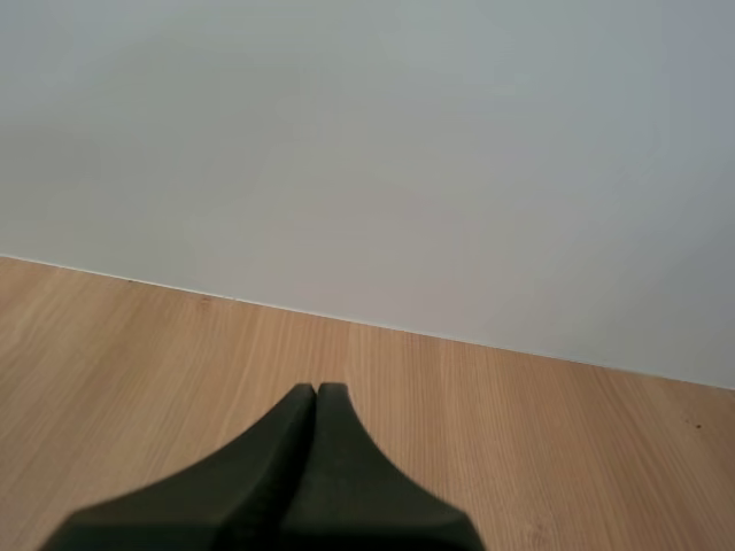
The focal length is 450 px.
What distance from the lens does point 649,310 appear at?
0.385m

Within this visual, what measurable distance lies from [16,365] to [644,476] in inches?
18.68

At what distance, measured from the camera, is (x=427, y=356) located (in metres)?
0.397

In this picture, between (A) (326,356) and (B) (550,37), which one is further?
(A) (326,356)

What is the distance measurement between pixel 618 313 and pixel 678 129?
0.166 metres

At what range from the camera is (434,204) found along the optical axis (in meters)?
0.329

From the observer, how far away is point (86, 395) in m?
0.304

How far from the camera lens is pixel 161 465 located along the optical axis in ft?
0.915

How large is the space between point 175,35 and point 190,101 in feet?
0.129

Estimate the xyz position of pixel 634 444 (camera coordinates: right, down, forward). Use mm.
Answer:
(220, 137, 366)

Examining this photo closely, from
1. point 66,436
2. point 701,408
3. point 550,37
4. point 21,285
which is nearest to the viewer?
point 550,37

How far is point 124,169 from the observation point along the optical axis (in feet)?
1.064

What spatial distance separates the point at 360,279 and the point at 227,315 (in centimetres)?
12.0

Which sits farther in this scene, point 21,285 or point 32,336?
point 21,285

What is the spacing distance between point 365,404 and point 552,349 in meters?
0.195

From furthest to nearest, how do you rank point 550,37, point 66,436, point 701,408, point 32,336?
point 701,408 > point 32,336 > point 66,436 > point 550,37

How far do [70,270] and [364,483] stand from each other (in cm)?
42.0

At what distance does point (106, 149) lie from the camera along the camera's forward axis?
1.034 ft

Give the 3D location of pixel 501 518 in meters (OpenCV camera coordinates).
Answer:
(0.088, 0.160, 0.296)

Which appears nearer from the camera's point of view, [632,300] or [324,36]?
[324,36]

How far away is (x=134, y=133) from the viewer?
306 mm

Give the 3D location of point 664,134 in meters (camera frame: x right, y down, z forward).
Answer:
(0.192, -0.095, 0.288)

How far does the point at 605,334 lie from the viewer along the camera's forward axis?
406mm
